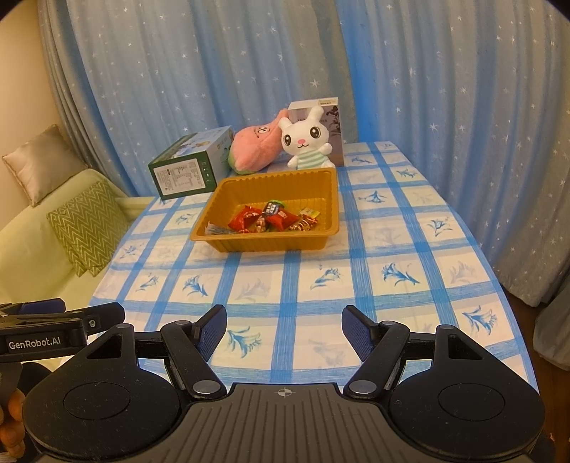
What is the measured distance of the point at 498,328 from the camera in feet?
0.916

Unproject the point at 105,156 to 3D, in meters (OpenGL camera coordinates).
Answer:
(-1.065, 0.531, -1.257)

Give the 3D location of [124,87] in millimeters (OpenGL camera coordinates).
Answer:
(-790, 786, -965)

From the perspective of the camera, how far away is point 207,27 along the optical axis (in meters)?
0.727

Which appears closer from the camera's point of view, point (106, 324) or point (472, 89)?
point (106, 324)

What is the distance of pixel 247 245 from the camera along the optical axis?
495 mm

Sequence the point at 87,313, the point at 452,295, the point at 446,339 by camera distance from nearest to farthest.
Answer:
1. the point at 446,339
2. the point at 87,313
3. the point at 452,295

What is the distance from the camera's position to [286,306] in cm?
40.5

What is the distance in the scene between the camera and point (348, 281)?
0.418 meters

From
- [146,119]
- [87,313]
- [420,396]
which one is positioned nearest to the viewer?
[420,396]

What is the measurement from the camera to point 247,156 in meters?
0.704

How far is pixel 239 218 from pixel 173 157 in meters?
0.327

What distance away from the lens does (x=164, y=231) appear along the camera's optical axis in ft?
2.075

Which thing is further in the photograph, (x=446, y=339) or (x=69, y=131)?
(x=69, y=131)

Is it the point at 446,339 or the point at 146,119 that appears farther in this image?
the point at 146,119

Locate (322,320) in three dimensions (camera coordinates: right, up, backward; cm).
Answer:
(5.5, -10.6, -37.3)

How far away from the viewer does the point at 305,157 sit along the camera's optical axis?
0.637 meters

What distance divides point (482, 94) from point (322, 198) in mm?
658

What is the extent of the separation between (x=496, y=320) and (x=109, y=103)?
1.691 m

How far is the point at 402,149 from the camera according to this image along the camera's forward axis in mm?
830

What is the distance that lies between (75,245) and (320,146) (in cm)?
122.3

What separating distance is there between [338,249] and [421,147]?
1.965 ft

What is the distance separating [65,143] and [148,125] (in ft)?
2.239
